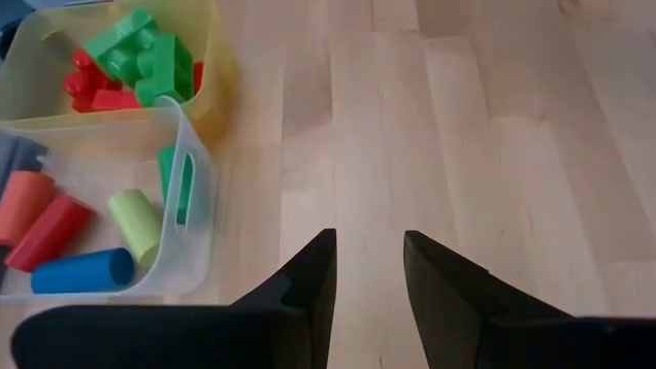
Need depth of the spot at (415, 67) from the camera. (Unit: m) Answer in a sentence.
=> The range from the camera to the spot at (415, 67) is 0.325 m.
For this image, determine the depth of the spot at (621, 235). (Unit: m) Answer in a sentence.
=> Looking through the camera, the spot at (621, 235) is about 0.242 m away.
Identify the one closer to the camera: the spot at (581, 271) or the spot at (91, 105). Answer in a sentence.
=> Between the spot at (581, 271) and the spot at (91, 105), the one more in the foreground is the spot at (581, 271).
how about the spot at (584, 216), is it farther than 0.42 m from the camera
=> No.
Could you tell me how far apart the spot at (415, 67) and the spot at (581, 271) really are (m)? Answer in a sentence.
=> Measured point to point, the spot at (415, 67) and the spot at (581, 271) are 0.221 m apart.
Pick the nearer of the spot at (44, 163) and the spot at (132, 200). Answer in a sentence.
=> Between the spot at (44, 163) and the spot at (132, 200), the lens is nearest to the spot at (132, 200).
